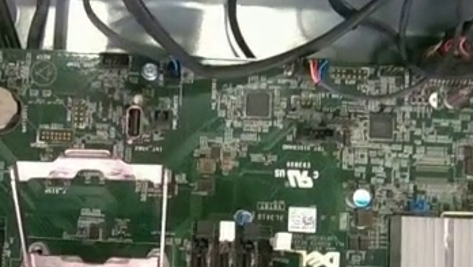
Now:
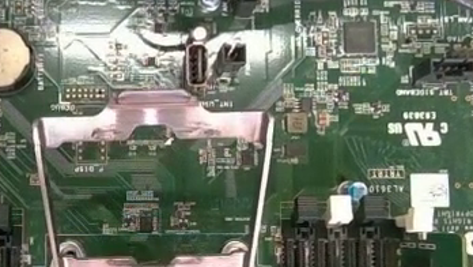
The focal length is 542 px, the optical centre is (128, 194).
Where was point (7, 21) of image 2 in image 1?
[2, 80]
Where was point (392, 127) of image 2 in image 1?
[277, 172]
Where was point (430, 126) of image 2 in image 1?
[305, 172]
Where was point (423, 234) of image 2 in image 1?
[282, 252]
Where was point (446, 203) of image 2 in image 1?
[313, 230]
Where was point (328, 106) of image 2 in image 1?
[231, 155]
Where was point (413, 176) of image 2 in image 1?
[291, 209]
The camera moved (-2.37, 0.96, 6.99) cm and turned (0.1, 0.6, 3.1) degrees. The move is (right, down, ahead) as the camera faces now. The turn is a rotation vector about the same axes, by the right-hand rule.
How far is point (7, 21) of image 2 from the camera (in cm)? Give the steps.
Match in image 1: (2, 80)
Lens distortion: small
Corrected for the turn = (2, 80) rotated by (-0.1, -0.6, -3.1) degrees = (-10, 88)
Disparity in y = 88 − 21 = 67 px
Pixels from centre = 88 − 194 = -106 px
Depth = (focal length × move down − pixels from centre × move ahead) ÷ disparity = (542 × 0.96 − (-106) × 6.99) ÷ 67 = (520.32 − (-740.94)) ÷ 67 = 1261.26 ÷ 67 = 18.8 cm
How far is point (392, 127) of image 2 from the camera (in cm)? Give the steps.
Match in image 1: (277, 172)
Lens distortion: small
Corrected for the turn = (277, 172) rotated by (-0.1, -0.6, -3.1) degrees = (270, 165)
Disparity in x = 270 − 392 = -122 px
Pixels from centre = 270 − 128 = 142 px
Depth = (focal length × move right − pixels from centre × move ahead) ÷ disparity = (542 × (-2.37) − 142 × 6.99) ÷ (-122) = (-1284.54 − 992.58) ÷ (-122) = -2277.12 ÷ (-122) = 18.7 cm
